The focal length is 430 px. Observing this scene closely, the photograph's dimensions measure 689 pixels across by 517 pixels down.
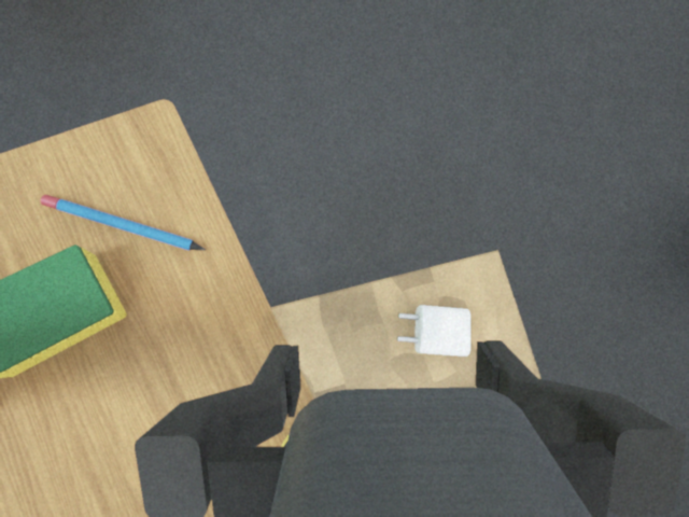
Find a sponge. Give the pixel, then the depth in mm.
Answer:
(53,308), 297 mm

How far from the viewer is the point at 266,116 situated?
108.2cm

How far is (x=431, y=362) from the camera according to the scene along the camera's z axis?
1.201ft

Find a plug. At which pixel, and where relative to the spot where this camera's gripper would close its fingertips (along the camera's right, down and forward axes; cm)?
(439,331), offset (6.3, 2.1, 19.9)

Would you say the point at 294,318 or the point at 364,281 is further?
the point at 364,281

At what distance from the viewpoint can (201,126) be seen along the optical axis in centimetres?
104.9

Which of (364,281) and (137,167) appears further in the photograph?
(364,281)

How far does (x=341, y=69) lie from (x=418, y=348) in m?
0.976

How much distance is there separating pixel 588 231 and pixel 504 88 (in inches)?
17.88

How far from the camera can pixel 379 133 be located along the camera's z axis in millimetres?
1122

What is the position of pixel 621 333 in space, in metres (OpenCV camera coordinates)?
(0.712, 0.192, 1.112)

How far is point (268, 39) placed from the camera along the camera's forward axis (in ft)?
3.702

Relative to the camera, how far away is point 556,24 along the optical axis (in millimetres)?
1292

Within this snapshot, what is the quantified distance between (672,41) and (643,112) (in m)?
0.297

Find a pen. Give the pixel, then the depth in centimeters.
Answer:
[118, 223], 34.0 centimeters

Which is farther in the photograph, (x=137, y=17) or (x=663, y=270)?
(x=663, y=270)

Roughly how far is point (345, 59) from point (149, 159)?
0.921 metres

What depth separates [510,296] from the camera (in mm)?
390

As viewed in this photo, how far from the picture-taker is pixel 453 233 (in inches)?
43.16

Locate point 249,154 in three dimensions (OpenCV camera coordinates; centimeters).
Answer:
(-23.2, -25.3, 105.4)
